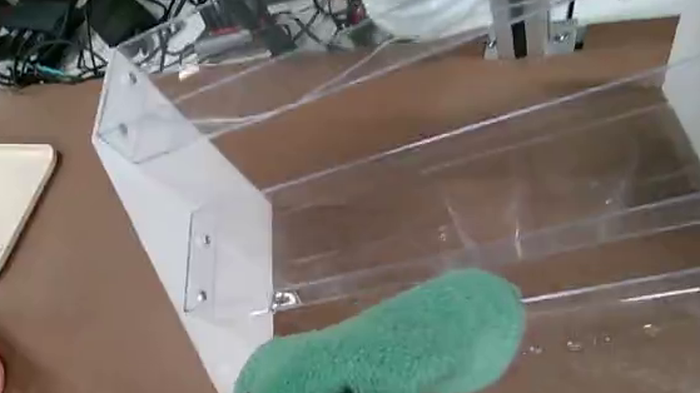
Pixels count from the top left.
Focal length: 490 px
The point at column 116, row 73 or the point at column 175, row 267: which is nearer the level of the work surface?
The point at column 175, row 267.

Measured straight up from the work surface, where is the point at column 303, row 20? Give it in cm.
19.9 cm.

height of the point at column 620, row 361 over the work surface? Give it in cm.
0.0 cm.

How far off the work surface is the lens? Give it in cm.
36.8 cm.

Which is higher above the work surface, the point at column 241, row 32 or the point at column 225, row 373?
The point at column 241, row 32.

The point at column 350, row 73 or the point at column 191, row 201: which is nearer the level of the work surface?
The point at column 191, row 201.

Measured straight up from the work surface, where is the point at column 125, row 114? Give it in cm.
20.2 cm.

